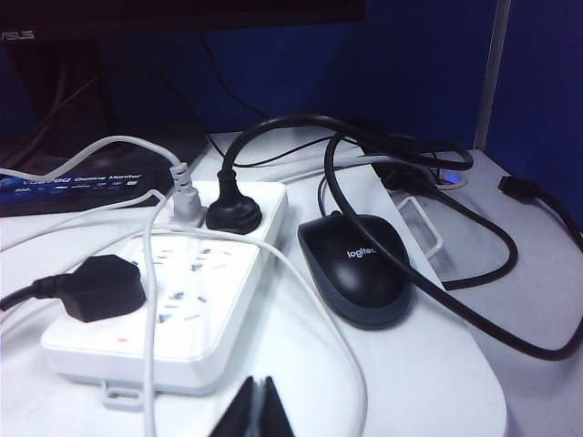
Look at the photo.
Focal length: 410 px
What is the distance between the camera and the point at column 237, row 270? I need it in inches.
9.1 inches.

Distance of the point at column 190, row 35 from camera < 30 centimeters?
No.

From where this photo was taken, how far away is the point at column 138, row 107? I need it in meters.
0.525 meters.

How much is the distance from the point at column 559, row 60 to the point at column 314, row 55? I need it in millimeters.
264 millimeters.

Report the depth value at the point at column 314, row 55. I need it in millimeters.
512 millimeters.

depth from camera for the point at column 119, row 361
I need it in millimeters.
187 millimeters.

